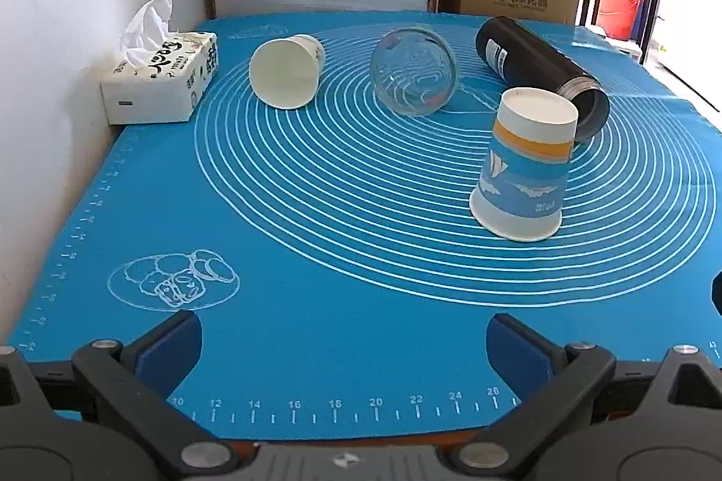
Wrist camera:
1. To centre the black tumbler in the shot, which way should the camera pan, right or left?
Right
2. Which direction, left or right, would you tug the tissue box located at (164, 90) to get it nearer the middle of the image?
Right
3. Explaining to a person looking back at the camera: is the white paper cup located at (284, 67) on their left or right relative to the black tumbler?
Right
